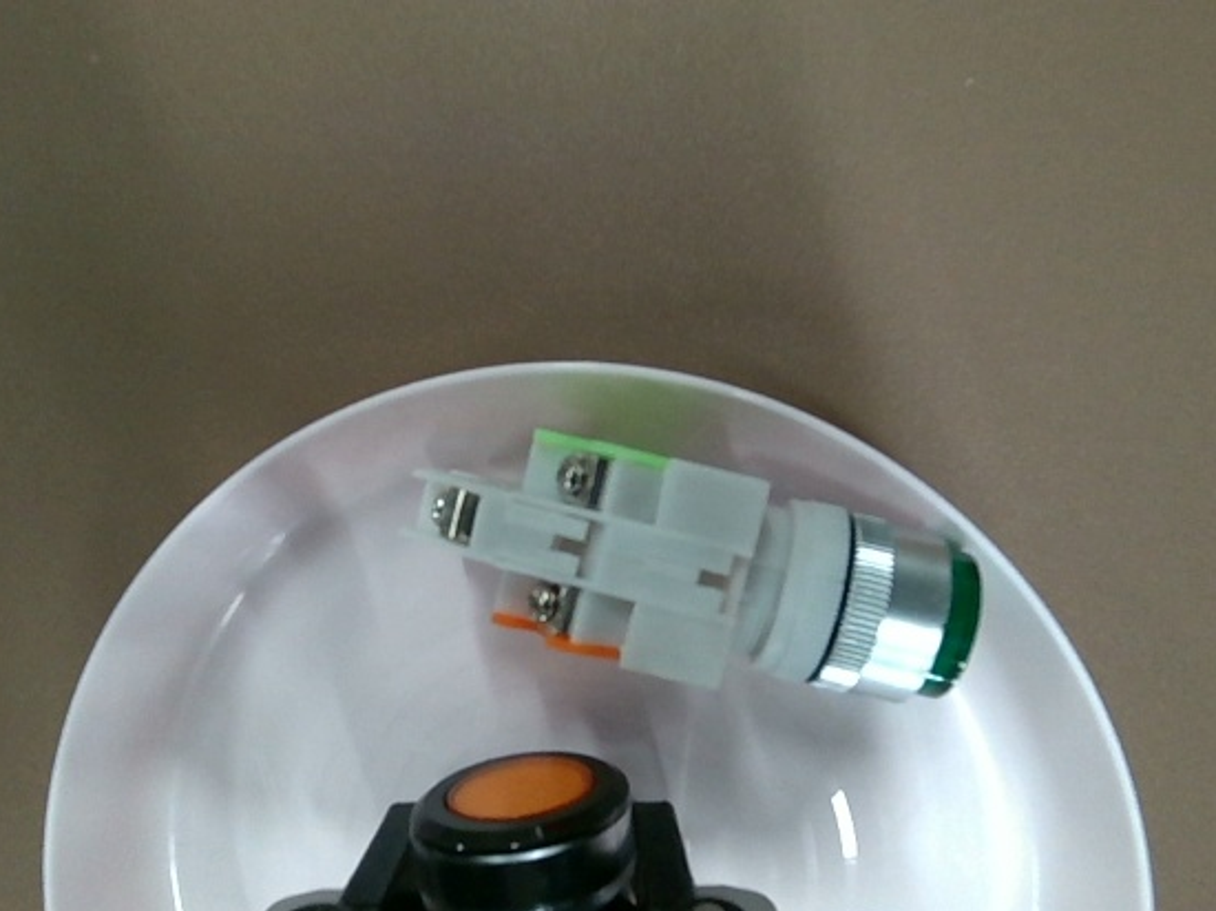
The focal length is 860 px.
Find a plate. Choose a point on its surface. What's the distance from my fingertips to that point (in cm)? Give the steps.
Where the fingertips would meet: pixel (530, 845), depth ≈ 16.4 cm
Plate: pixel (299, 664), depth ≈ 15.7 cm
Ahead = object depth - fingertip depth = 15.7 - 16.4 = -0.7 cm
Right of the fingertips ≈ -4.2 cm
Down from the fingertips ≈ -3.6 cm
Distance = √(ahead² + right² + down²) = √((-0.7)² + (-4.2)² + (-3.6)²) = 5.6 cm
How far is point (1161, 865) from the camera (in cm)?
14.8
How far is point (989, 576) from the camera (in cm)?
13.0
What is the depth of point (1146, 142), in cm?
13.9
